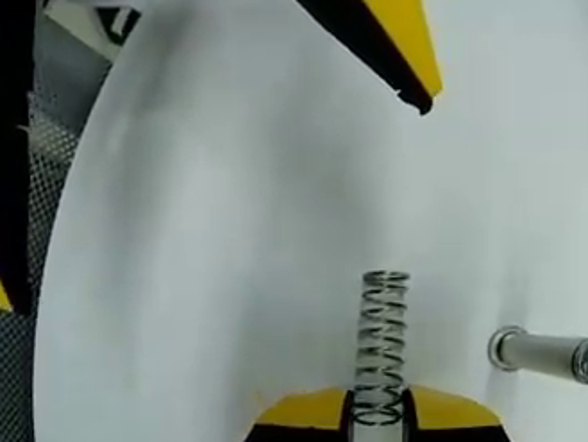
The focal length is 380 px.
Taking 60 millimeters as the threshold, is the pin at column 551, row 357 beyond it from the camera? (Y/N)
Y
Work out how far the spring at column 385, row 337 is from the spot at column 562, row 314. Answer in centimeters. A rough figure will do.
7 centimeters
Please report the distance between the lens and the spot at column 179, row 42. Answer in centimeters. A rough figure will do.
18 centimeters
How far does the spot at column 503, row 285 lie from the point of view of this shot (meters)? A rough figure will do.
0.12 meters
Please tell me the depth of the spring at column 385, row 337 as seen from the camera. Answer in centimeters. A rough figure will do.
12 centimeters
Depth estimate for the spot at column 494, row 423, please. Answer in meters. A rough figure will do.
0.07 meters
